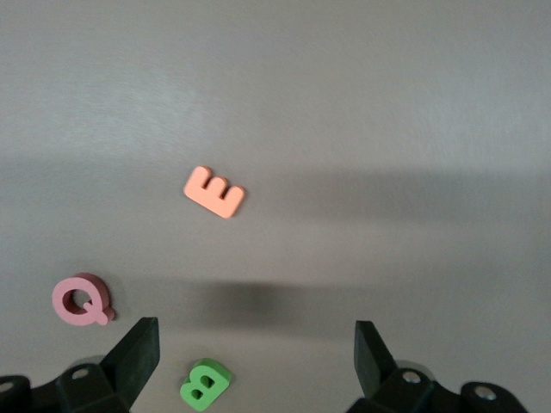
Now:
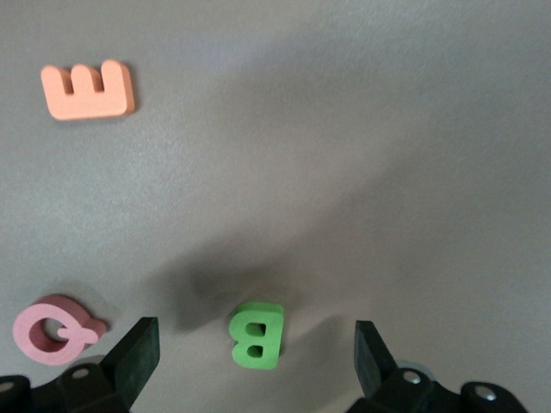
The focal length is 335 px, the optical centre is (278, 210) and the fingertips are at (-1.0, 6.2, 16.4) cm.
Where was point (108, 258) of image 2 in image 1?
[148, 271]
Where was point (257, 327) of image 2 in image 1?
[208, 381]
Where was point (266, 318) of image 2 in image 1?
[217, 378]
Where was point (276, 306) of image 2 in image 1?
[227, 374]
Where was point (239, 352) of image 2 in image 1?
[186, 388]
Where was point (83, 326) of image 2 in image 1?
[102, 309]
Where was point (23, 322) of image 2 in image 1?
[64, 285]
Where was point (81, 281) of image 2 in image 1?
[118, 277]
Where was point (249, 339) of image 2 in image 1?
[198, 384]
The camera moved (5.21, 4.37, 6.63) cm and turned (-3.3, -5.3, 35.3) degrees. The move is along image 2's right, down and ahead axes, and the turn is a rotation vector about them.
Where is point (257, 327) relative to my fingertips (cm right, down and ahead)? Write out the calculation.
Match in image 1: (208, 381)
Lens distortion: small
With the camera's turn undone = (208, 381) rotated by (3.3, 5.3, -35.3) degrees = (342, 358)
Parallax in x = 342 - 257 = 85 px
Pixels from centre = 342 - 278 = 64 px
Depth = (focal length · move right - pixels from centre · move ahead) / parallax = (335 · 5.21 - 64 · 6.63) / 85 = (1745.35 - 424.32) / 85 = 1321.03 / 85 = 15.5 cm
Right of the camera = (x - centre x) · depth / focal length = (257 - 278) · 15.5 / 335 = -1.0 cm
Down from the camera = (y - centre y) · depth / focal length = (327 - 210) · 15.5 / 335 = 5.4 cm
From the fingertips = (right, down, depth) - fingertips = (-1.0, 5.4, 15.5) - (-1.0, 6.2, 16.4) = (0.0, -0.8, -0.9) cm
Between the fingers? yes
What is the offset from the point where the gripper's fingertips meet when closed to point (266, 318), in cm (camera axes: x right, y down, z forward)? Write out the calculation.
Match in image 1: (217, 378)
Lens distortion: small
With the camera's turn undone = (217, 378) rotated by (3.3, 5.3, -35.3) degrees = (347, 351)
Parallax in x = 347 - 266 = 81 px
Pixels from centre = 347 - 278 = 69 px
Depth = (focal length · move right - pixels from centre · move ahead) / parallax = (335 · 5.21 - 69 · 6.63) / 81 = (1745.35 - 457.47) / 81 = 1287.88 / 81 = 15.9 cm
Right of the camera = (x - centre x) · depth / focal length = (266 - 278) · 15.9 / 335 = -0.6 cm
Down from the camera = (y - centre y) · depth / focal length = (318 - 210) · 15.9 / 335 = 5.1 cm
From the fingertips = (right, down, depth) - fingertips = (-0.6, 5.1, 15.9) - (-1.0, 6.2, 16.4) = (0.4, -1.1, -0.5) cm
Between the fingers? maybe
